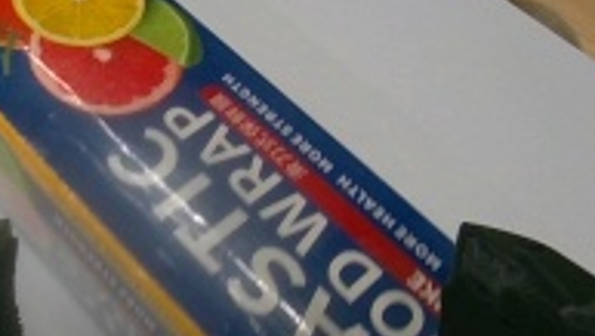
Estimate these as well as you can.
Compare point 303,60 with point 500,294: which one is closer to the camera?
Point 500,294
What depth does the camera see point 272,220 at? A rough figure will do.
12 cm
If I'm looking through this camera, how far away is point 205,195? A rough figure will do.
12 cm
What distance separates point 303,60 from point 272,220? A rough figure will do.
12 cm
Estimate the camera's range to point 248,319. A rough figure will do.
11 cm
depth from camera for point 587,84
A rough figure will do.
26 cm
Quick check: how far is point 205,195 from point 587,84? A rough figure will do.
18 cm
